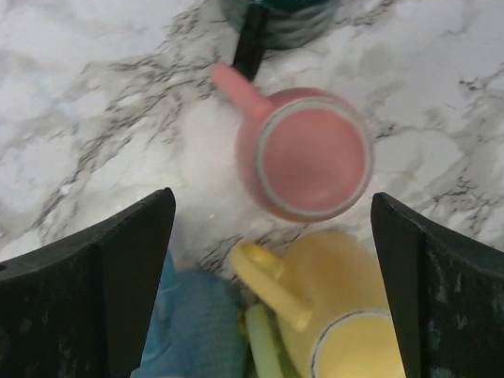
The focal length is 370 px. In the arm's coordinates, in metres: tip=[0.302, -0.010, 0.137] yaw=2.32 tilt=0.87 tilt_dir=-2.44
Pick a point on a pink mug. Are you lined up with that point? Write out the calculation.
Pink mug: at (304, 147)
Going straight down, the gripper lands at: (269, 196)
Offset right in the image: about 0.015 m
Offset up in the image: about 0.022 m
Image right, in the arm's axes = (cos(yaw), sin(yaw)) = (cos(2.32), sin(2.32)) = (-0.681, 0.732)
Image up, in the arm's axes = (-sin(yaw), cos(yaw)) = (-0.732, -0.681)
Move = offset right * image right + offset up * image up = 0.015 * (-0.681, 0.732) + 0.022 * (-0.732, -0.681) = (-0.026, -0.004) m
New position = tip + move = (0.302, -0.010) + (-0.026, -0.004) = (0.276, -0.014) m
Length of the move = sqrt((-0.026)^2 + (-0.004)^2) = 0.026 m
Lined up (within 0.02 m)? 0.026 >= 0.02, so no
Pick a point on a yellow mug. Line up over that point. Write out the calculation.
Yellow mug: at (324, 292)
Going straight down, the gripper lands at: (269, 196)
Offset right in the image: about 0.028 m
Offset up in the image: about -0.055 m
Image right, in the arm's axes = (cos(yaw), sin(yaw)) = (cos(2.32), sin(2.32)) = (-0.681, 0.732)
Image up, in the arm's axes = (-sin(yaw), cos(yaw)) = (-0.732, -0.681)
Move = offset right * image right + offset up * image up = 0.028 * (-0.681, 0.732) + (-0.055) * (-0.732, -0.681) = (0.021, 0.058) m
New position = tip + move = (0.302, -0.010) + (0.021, 0.058) = (0.323, 0.048) m
Length of the move = sqrt(0.021^2 + 0.058^2) = 0.062 m
Lined up before moving (within 0.02 m)? 0.062 >= 0.02, so no
